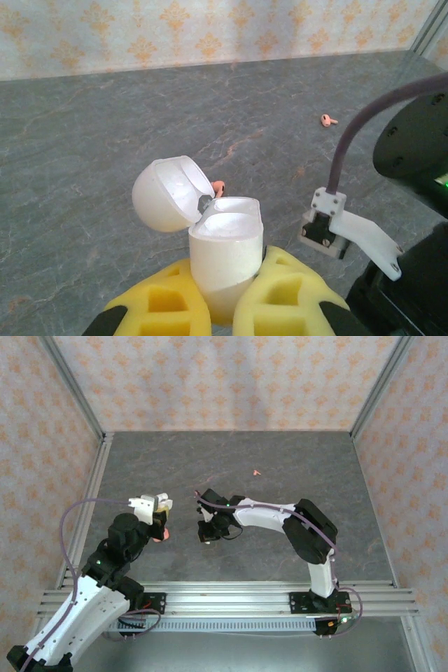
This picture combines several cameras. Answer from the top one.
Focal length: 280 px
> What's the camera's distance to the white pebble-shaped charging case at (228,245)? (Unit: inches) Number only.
2.7
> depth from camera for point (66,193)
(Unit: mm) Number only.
359
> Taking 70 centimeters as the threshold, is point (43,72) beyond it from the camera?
Nope.
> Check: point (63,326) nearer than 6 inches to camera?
Nope.
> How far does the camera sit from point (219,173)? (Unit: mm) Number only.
405
